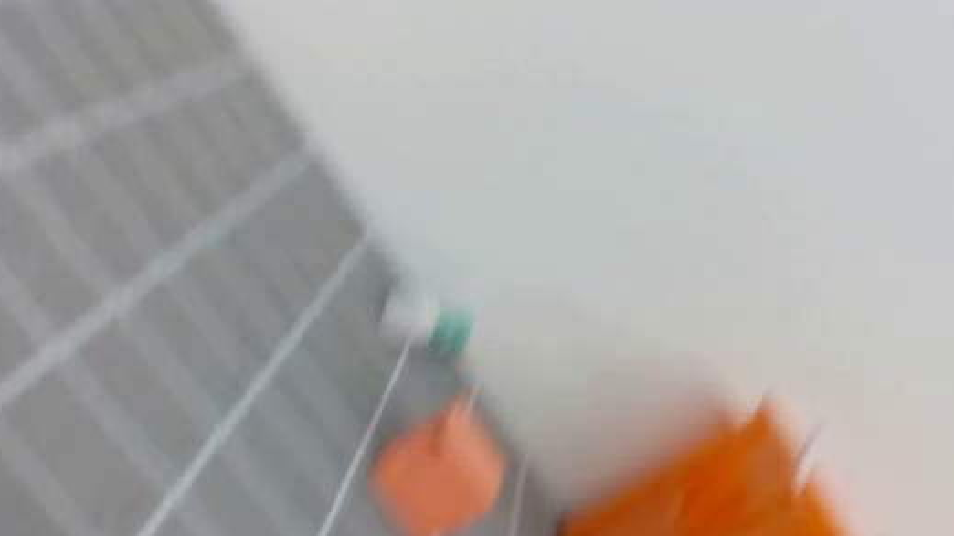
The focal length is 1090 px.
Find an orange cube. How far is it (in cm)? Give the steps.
Location: (439, 476)
Endpoints: (387, 511), (492, 441)
Size in pixels = √((492 - 387)² + (511 - 441)²) = 126 px
True size ≈ 5.4 cm
Depth = focal length · true size / size in pixels = 1090 · 5.4 / 126 = 46.7 cm
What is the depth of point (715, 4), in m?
0.529
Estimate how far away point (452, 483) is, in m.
0.435
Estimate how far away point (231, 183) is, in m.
0.467
